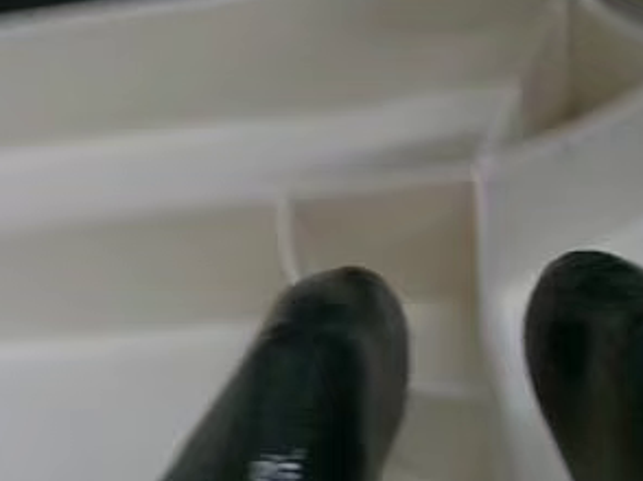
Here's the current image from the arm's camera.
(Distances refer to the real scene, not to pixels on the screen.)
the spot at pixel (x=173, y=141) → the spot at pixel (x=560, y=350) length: 12.8 centimetres.
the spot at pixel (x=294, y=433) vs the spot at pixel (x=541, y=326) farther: The spot at pixel (x=541, y=326).
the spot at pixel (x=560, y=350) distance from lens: 8.7 centimetres.
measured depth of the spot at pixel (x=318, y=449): 6.5 centimetres.
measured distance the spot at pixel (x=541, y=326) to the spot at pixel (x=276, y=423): 3.9 centimetres.
